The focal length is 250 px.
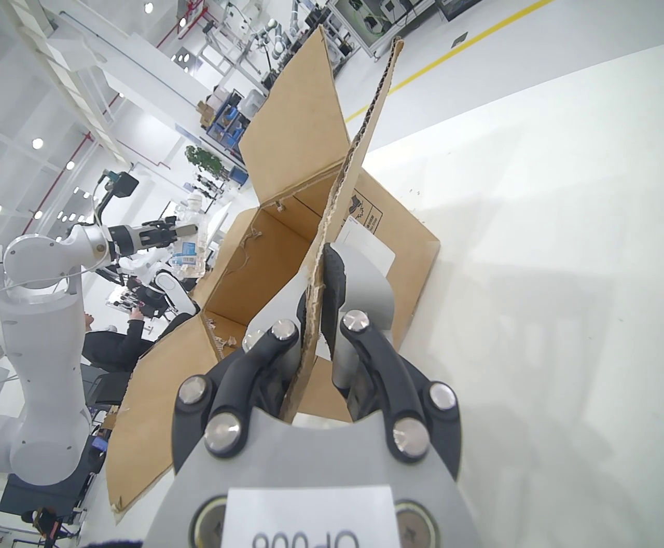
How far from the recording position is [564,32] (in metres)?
1.026

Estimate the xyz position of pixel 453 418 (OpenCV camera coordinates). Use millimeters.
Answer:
(34, 40, 62)

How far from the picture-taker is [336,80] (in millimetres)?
4493

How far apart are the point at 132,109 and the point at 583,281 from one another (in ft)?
30.380

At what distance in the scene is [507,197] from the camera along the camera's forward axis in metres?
0.266

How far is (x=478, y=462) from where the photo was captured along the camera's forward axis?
0.182 meters

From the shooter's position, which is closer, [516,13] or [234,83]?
[516,13]

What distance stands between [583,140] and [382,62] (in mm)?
3628

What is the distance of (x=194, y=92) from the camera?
6.140 meters

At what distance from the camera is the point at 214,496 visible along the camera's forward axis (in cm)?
4.8

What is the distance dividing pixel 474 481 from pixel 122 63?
8.376 meters

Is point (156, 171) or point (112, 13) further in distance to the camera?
point (156, 171)

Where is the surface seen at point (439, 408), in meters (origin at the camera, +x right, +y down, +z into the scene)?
(0.031, 0.037, 0.063)

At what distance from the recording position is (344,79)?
160.83 inches

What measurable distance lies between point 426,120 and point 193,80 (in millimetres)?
6946

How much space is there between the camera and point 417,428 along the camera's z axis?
0.056m

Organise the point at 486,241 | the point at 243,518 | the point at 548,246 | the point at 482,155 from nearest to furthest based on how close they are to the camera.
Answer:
1. the point at 243,518
2. the point at 548,246
3. the point at 486,241
4. the point at 482,155

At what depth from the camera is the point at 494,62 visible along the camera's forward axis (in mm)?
1347

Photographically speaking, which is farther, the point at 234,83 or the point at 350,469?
the point at 234,83

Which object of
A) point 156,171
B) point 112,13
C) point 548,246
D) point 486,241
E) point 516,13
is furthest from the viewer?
point 156,171

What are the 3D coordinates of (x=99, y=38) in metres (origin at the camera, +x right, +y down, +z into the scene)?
(-4.670, -4.799, 4.703)

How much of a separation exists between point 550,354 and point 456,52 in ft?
7.887
